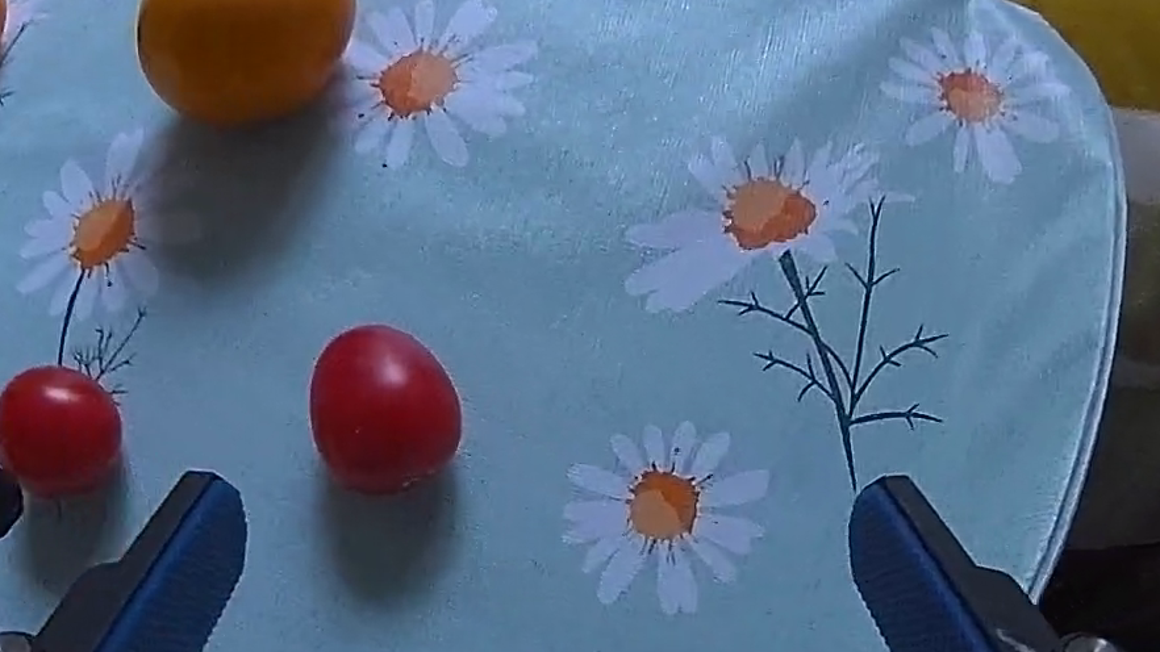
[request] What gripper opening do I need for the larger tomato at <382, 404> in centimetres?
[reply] 2.9
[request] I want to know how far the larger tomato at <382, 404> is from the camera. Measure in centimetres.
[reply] 14.8
